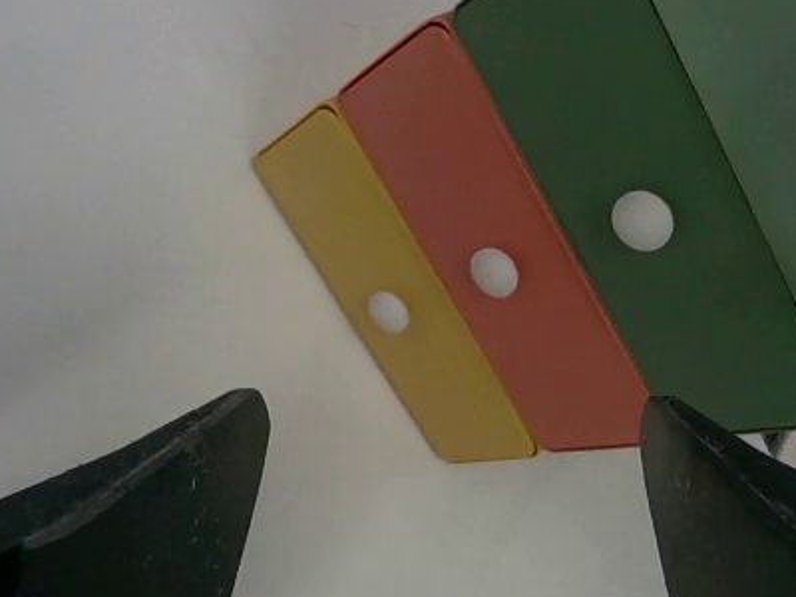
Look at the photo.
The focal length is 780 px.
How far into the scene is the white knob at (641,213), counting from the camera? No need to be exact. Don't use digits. Twenty-seven centimetres.
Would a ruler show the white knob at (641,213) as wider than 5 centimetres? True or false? False.
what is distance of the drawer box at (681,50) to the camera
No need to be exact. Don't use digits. Twenty-three centimetres.
